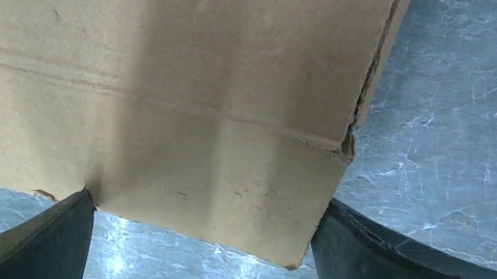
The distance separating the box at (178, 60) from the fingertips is 0.056 m.
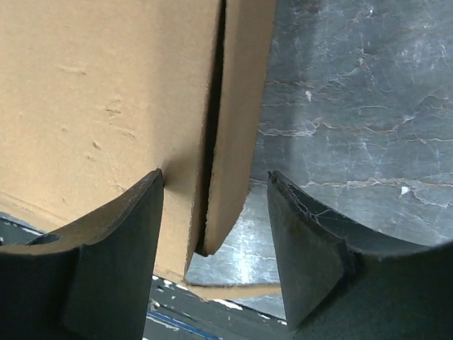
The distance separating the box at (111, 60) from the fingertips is 0.070 m.
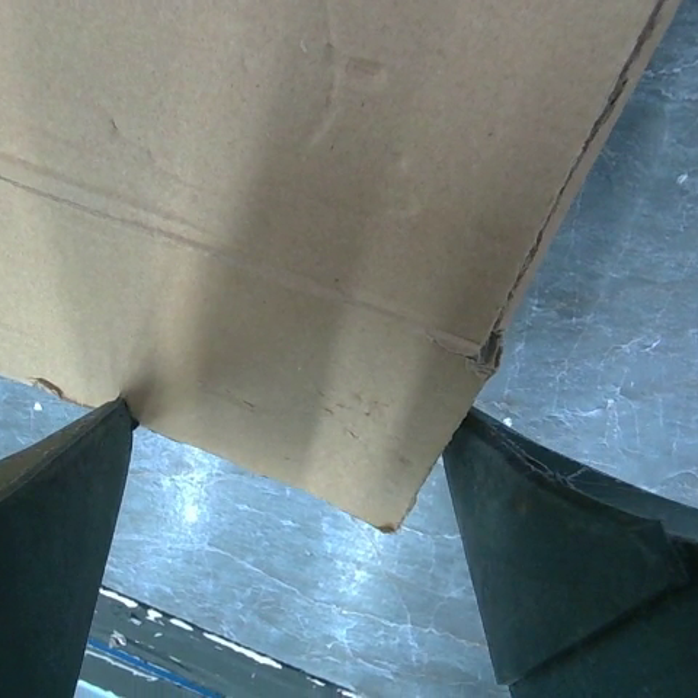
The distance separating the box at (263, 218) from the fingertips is 0.057 m.
